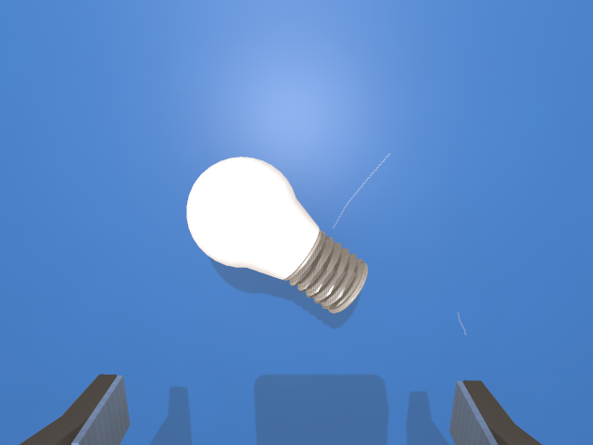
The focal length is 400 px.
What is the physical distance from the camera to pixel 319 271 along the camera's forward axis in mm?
153

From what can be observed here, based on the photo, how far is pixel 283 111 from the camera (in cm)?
16.6

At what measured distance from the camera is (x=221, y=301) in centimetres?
19.2

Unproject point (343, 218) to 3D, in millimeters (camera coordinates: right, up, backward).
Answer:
(21, 2, -180)

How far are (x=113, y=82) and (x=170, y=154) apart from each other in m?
0.035

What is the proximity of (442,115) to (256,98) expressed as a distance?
0.078 m

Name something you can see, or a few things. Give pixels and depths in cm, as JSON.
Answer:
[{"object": "bulb", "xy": [270, 232], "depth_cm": 14.0}]

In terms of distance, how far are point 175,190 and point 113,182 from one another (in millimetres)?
27

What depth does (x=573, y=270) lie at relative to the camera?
0.617 ft

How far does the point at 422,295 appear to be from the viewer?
191mm

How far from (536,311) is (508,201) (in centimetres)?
6.0

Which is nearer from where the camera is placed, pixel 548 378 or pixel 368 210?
pixel 368 210

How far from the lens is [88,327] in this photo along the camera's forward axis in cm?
19.5

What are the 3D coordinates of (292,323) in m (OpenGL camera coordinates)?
(-0.002, -0.049, -0.195)

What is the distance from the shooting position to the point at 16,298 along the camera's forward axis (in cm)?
19.0

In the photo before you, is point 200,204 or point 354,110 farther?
point 354,110

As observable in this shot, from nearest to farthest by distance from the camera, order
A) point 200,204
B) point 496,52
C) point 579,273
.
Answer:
point 200,204 < point 496,52 < point 579,273

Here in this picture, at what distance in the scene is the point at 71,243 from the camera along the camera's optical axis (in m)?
0.182
